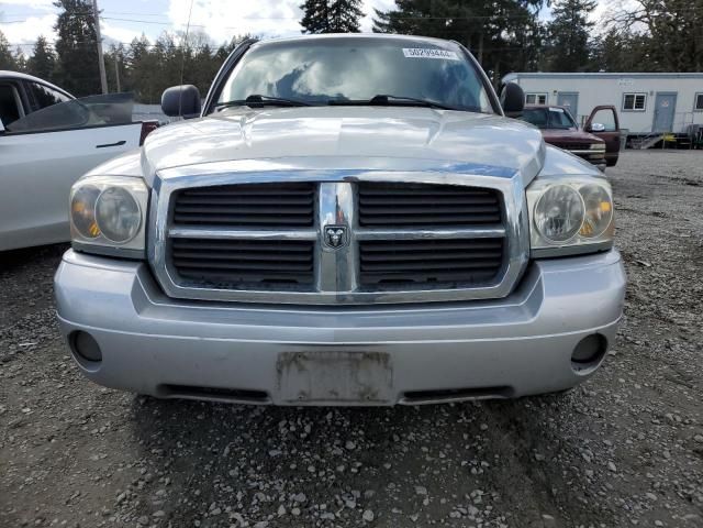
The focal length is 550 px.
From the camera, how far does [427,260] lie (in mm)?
1975

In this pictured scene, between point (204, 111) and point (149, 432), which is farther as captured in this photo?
point (204, 111)

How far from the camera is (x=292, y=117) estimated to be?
2.52 m

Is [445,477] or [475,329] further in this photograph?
[445,477]

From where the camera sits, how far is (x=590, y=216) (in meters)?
2.05

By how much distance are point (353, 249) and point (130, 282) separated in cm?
79

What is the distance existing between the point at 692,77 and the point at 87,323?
35.7 m

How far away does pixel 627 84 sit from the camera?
30172mm

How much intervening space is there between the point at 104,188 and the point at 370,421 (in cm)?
148

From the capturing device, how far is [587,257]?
2031 mm

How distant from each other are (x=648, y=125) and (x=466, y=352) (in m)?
34.0

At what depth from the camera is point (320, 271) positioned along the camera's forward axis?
1895mm

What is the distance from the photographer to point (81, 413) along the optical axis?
259cm

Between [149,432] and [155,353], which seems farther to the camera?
[149,432]

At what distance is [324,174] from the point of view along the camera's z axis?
1852 millimetres

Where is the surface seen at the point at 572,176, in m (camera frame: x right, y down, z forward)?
(0.83, -0.33, 2.06)

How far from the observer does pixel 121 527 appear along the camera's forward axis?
1.89m

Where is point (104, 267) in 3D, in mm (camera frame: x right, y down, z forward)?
(-900, 14, 1996)

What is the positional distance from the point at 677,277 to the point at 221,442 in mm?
4147

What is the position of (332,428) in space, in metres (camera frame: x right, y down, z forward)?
(-0.09, 0.73, 2.43)

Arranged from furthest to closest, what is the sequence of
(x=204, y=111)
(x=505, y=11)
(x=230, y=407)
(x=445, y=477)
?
1. (x=505, y=11)
2. (x=204, y=111)
3. (x=230, y=407)
4. (x=445, y=477)

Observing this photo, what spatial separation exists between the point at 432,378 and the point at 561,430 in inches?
38.5

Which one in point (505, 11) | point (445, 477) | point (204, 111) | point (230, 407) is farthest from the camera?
point (505, 11)
